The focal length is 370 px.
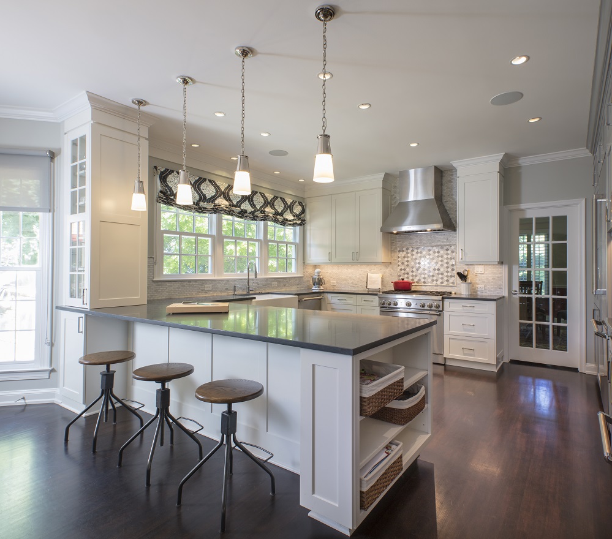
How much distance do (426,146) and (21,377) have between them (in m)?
4.88

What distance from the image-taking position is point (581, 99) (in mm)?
3159

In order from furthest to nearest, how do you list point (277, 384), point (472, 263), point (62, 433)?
point (472, 263), point (62, 433), point (277, 384)

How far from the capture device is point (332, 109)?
3447mm

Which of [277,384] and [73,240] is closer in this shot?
[277,384]

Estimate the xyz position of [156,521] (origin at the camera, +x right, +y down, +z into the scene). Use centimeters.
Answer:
(-72, 121, 179)

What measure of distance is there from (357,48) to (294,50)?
0.42 metres

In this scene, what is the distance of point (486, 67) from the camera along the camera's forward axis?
8.85 ft

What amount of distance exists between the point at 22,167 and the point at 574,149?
5953 mm

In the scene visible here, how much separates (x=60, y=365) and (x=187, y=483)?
210 cm

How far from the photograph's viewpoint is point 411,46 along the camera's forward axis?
2.47 metres

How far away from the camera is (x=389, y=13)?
7.03 feet

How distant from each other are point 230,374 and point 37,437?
1.52 meters

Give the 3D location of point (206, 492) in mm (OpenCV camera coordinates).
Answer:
(-546, 1218, 2034)

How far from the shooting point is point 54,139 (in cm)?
357

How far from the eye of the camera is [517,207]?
4.89 m

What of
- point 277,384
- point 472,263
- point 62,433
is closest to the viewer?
point 277,384

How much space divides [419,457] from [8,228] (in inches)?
157

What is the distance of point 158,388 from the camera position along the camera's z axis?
3143mm

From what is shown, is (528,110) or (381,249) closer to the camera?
(528,110)

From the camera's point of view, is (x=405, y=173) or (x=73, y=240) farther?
(x=405, y=173)

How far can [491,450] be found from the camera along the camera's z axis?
251cm

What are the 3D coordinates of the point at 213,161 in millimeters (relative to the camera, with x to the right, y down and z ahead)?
(-1232, -1440, 4957)
